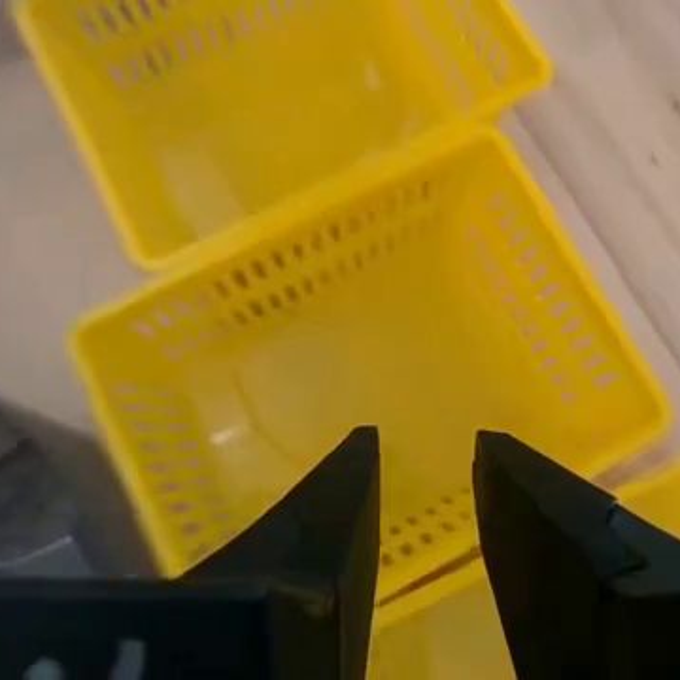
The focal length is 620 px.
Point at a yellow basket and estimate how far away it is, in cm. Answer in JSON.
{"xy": [393, 308], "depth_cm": 24.0}
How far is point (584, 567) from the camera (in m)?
0.06
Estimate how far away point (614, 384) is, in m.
0.20
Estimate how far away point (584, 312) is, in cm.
19.3
